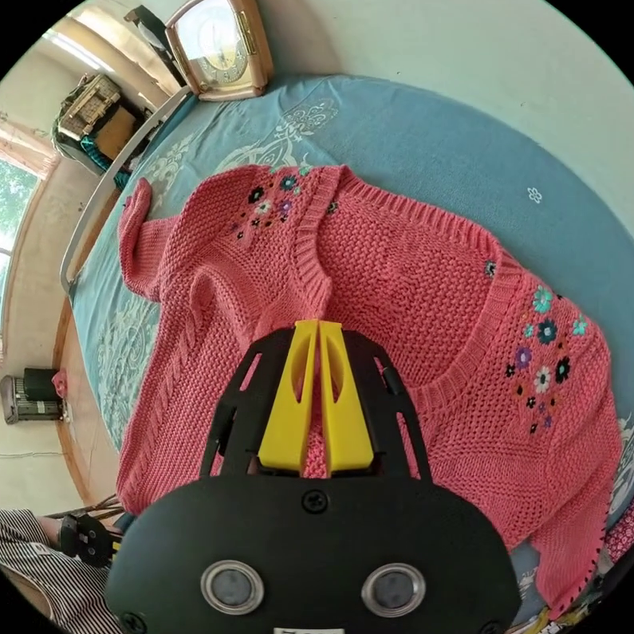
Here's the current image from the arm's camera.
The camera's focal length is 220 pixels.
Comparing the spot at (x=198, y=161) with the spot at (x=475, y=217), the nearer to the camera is the spot at (x=475, y=217).
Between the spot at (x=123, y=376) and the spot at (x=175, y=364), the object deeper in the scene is the spot at (x=123, y=376).
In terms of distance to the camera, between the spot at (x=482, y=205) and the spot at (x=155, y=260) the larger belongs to the spot at (x=155, y=260).
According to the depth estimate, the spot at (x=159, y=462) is 22.6cm from the camera.
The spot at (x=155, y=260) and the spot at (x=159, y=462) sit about 31.0cm from each other.
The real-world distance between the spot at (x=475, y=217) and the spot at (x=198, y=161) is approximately 46.3cm.
